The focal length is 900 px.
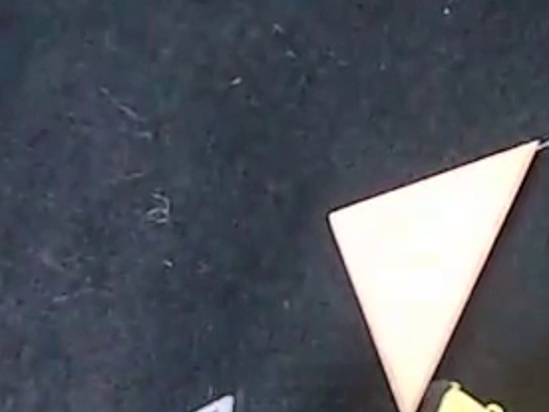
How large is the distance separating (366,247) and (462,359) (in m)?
0.024

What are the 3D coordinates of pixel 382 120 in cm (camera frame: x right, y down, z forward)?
(1.8, -1.4, 15.3)

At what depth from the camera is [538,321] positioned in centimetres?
14.8

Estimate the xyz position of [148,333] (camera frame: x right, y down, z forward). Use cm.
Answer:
(-2.1, 2.1, 14.9)

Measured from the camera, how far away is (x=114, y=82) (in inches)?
6.10

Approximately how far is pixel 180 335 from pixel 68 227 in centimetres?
2.6

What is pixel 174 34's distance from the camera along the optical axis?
15.6cm

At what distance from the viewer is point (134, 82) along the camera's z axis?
15.5cm

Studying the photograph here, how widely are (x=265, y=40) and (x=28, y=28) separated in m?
0.040

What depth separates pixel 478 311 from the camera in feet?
0.486

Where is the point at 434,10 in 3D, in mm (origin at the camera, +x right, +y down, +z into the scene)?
(27, -32, 155)

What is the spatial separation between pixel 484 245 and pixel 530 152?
0.017 meters

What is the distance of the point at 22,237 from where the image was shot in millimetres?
152

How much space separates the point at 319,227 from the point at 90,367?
0.044m

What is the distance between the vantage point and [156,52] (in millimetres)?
155

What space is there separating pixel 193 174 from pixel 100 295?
0.025m

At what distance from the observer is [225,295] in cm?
14.9

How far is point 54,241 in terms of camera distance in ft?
0.497
